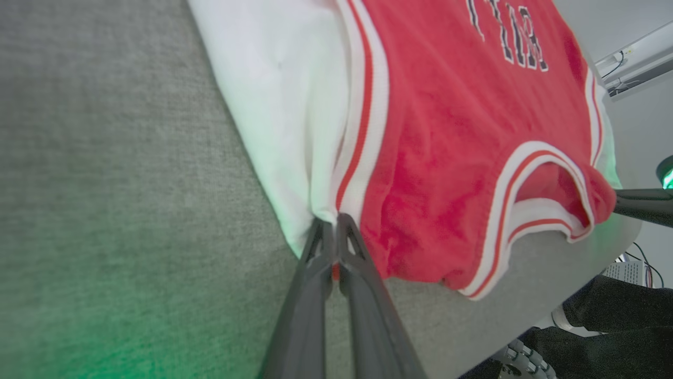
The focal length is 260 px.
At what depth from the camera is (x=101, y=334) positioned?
2.58 inches

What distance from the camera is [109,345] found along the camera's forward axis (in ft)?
0.217

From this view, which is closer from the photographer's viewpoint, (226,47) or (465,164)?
(226,47)

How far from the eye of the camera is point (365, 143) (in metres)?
0.099

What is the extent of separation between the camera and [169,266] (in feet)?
0.244

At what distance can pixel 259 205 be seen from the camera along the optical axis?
3.53 inches

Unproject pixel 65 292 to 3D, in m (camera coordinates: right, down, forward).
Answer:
(-0.069, 0.029, 0.063)

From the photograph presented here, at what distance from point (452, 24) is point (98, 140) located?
0.574 feet

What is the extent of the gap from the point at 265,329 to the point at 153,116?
3.04 inches

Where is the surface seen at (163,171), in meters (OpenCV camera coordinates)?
(-0.051, -0.003, 0.077)

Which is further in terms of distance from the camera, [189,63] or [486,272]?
[486,272]

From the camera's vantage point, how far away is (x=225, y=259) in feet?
0.269

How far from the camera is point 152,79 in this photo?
80 millimetres

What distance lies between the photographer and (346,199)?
0.099 meters

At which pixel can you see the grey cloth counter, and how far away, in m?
(105, 316), 0.066 m

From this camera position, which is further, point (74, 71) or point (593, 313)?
point (593, 313)

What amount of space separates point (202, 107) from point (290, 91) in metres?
0.030
